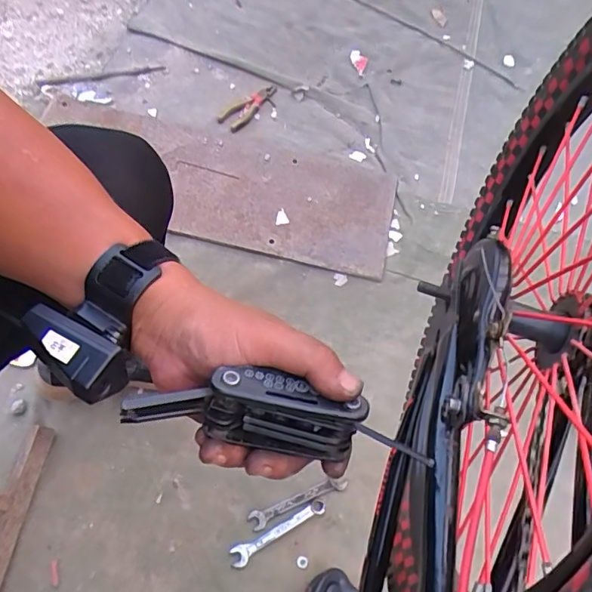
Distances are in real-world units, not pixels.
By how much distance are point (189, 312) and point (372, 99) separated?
1.029 meters

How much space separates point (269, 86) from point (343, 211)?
0.413m

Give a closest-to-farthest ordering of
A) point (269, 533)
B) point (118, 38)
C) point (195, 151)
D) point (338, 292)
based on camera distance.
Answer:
1. point (269, 533)
2. point (338, 292)
3. point (195, 151)
4. point (118, 38)

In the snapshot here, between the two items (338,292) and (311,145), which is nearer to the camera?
(338,292)

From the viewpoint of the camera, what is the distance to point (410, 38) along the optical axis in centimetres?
130.9

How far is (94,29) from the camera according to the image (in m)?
1.197

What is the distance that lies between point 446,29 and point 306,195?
2.062 ft

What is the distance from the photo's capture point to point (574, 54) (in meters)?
0.414

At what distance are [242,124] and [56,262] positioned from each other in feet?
2.907

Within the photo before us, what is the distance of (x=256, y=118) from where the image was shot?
3.666ft

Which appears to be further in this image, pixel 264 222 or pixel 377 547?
pixel 264 222

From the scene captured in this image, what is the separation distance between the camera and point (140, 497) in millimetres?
742

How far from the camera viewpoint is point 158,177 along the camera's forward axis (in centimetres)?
44.7

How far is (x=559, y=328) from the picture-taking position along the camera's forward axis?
36.3 centimetres

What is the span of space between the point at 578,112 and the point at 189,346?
14.41 inches

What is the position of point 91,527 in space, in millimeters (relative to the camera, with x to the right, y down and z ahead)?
(-294, 333, 714)

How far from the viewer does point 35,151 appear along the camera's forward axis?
0.315 m

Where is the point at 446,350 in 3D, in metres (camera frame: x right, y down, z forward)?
(0.110, 0.040, 0.363)

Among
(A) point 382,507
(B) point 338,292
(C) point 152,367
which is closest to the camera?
(C) point 152,367

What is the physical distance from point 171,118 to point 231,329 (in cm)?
93.1

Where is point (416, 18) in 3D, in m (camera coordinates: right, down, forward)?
(0.309, -0.713, 1.276)

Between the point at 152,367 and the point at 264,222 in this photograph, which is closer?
the point at 152,367

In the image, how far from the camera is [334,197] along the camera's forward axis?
1.005 meters
